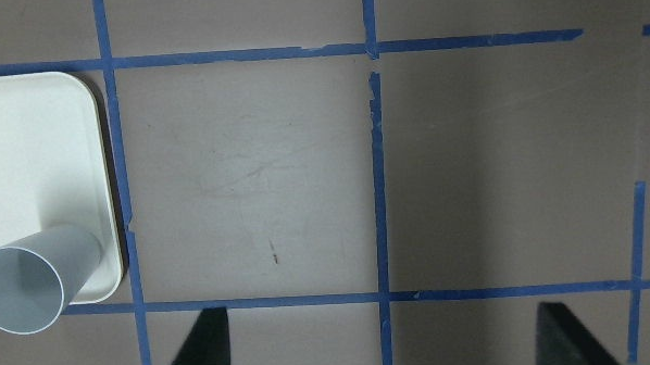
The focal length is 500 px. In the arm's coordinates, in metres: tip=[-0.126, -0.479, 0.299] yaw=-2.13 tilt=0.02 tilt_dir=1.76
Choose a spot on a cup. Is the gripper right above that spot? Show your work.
Cup: at (23, 299)
Where the gripper would land: (362, 155)
Offset right in the image ≈ -0.299 m
Offset up in the image ≈ -0.114 m
Image right, in the arm's axes = (cos(yaw), sin(yaw)) = (cos(-2.13), sin(-2.13)) = (-0.531, -0.848)
Image up, in the arm's axes = (-sin(yaw), cos(yaw)) = (0.848, -0.531)
Move = offset right × image right + offset up × image up = -0.299 × (-0.531, -0.848) + (-0.114) × (0.848, -0.531) = (0.062, 0.314) m
Target = tip + move = (-0.126, -0.479) + (0.062, 0.314) = (-0.064, -0.165) m
Distance to move = √(0.062² + 0.314²) = 0.320 m
Lined up (within 0.02 m)? 0.320 ≥ 0.02, so no
